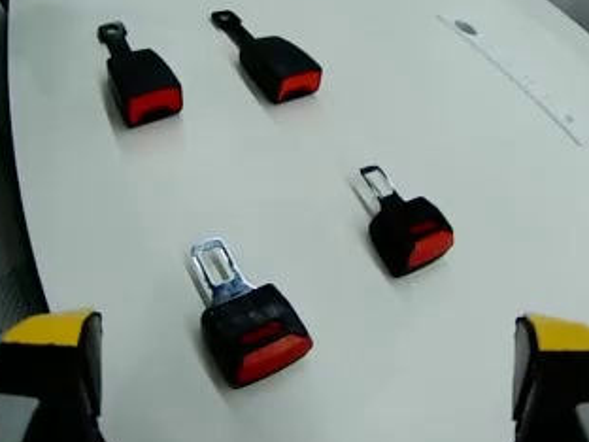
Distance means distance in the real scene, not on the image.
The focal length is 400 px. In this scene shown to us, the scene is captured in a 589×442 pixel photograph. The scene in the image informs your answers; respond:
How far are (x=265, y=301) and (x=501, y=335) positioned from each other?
17.8 centimetres

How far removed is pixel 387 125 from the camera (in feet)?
1.157

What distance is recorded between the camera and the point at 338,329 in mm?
242

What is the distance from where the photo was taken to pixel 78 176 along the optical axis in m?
0.254

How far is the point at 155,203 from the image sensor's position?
0.259 m

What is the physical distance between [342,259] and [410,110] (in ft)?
0.616

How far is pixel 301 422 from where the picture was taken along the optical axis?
0.207 metres

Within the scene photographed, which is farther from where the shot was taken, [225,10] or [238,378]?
[225,10]

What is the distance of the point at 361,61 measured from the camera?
0.401 meters

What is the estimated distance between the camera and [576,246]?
32.5 cm

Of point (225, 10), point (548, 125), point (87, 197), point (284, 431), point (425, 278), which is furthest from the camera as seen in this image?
point (548, 125)

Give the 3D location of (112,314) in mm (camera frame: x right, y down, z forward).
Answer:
(-105, 59, 214)

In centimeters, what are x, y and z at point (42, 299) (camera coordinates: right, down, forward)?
(-16.0, 5.8, 21.9)

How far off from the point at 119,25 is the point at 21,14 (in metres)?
0.138

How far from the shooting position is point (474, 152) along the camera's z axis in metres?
0.362

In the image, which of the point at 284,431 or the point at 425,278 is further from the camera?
the point at 425,278

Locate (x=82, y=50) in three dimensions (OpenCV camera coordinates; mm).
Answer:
(-206, -156, 320)

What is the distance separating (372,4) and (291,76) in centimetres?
27.6

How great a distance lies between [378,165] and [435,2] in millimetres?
414

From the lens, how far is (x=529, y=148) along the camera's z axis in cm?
39.1

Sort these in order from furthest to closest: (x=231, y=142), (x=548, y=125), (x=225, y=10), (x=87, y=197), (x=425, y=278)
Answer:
(x=548, y=125) > (x=225, y=10) > (x=231, y=142) > (x=425, y=278) > (x=87, y=197)

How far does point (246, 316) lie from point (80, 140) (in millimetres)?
185
